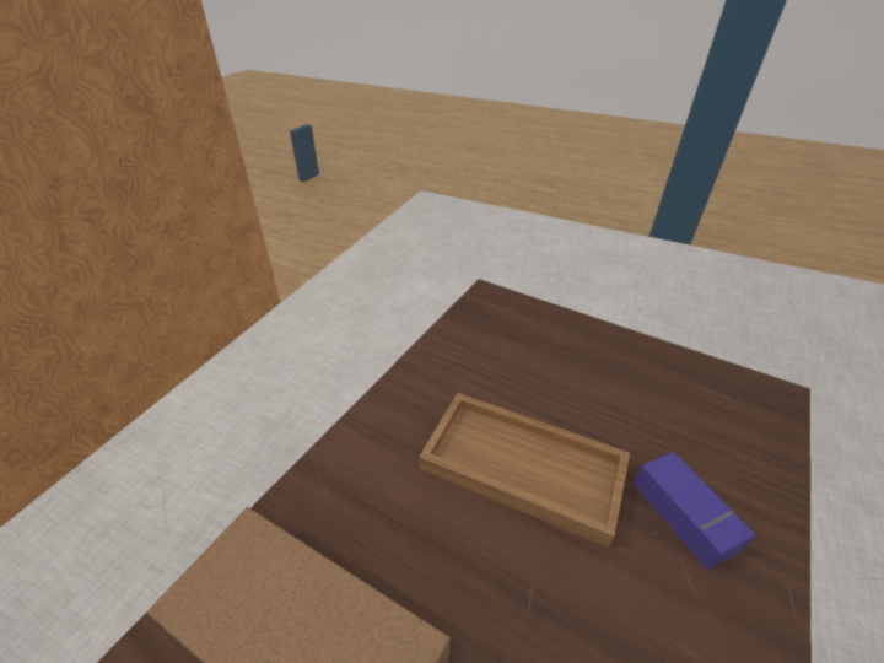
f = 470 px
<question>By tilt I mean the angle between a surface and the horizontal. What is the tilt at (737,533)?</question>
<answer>approximately 1°</answer>
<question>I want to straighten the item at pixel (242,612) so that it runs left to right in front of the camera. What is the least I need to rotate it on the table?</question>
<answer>approximately 29°</answer>
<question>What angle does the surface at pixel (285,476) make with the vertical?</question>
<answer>approximately 89°</answer>
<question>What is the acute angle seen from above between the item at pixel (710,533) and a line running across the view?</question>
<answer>approximately 66°</answer>
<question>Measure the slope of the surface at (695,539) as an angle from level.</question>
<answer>approximately 90°</answer>
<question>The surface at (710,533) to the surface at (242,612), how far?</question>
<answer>approximately 22.6 centimeters</answer>
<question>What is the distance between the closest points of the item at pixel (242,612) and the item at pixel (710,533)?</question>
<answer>approximately 14.0 centimeters</answer>
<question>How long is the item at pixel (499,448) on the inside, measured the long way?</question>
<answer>approximately 10.5 centimeters</answer>
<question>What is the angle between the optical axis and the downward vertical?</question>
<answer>approximately 50°</answer>
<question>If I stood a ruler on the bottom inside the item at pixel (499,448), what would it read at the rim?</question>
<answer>approximately 0.8 centimeters</answer>
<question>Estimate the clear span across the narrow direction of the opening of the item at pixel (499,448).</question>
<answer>approximately 4.8 centimeters</answer>
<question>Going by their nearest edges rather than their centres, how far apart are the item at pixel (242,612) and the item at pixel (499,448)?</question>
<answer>approximately 7.9 centimeters</answer>
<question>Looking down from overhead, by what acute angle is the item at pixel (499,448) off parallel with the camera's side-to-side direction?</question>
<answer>approximately 25°</answer>
